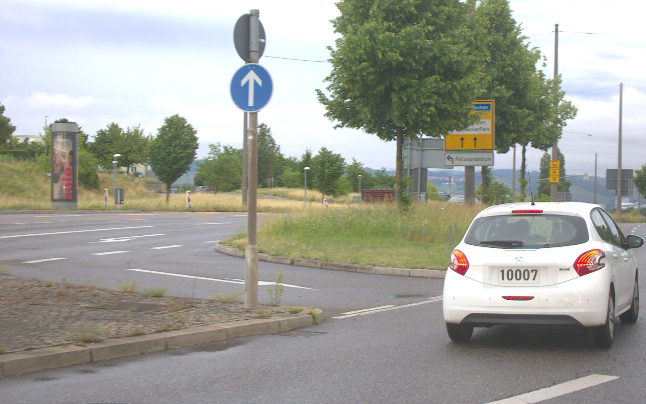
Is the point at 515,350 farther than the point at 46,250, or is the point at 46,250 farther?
the point at 46,250

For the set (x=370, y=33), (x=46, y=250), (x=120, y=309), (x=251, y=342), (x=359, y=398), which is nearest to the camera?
(x=359, y=398)

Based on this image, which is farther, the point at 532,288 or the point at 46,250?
the point at 46,250

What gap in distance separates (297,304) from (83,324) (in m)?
4.96

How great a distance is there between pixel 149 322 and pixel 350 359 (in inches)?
99.4

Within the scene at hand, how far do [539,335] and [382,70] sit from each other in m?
23.3

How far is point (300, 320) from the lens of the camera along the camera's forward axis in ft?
43.8

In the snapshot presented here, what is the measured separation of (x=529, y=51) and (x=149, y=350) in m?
40.1

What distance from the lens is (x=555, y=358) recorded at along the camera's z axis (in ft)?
36.1

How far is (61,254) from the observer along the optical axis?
24939 millimetres

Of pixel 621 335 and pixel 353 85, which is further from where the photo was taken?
pixel 353 85

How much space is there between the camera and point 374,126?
35.2 meters

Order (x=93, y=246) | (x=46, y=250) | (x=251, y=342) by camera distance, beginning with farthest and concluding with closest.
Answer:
(x=93, y=246) > (x=46, y=250) > (x=251, y=342)

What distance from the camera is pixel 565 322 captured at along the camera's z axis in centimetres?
1068

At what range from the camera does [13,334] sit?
1116 cm

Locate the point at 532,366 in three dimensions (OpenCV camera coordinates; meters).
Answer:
(1.95, 1.54, 10.62)

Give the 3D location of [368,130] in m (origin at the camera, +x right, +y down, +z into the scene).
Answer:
(1.51, -2.13, 36.55)

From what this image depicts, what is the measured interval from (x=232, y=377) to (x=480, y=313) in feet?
8.47

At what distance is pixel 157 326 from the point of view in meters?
12.2

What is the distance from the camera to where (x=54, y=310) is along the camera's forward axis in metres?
13.1

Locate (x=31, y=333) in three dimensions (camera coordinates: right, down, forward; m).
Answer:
(-2.86, 1.33, 11.39)

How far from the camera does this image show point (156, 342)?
1122 centimetres

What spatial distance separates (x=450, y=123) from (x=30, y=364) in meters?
25.5
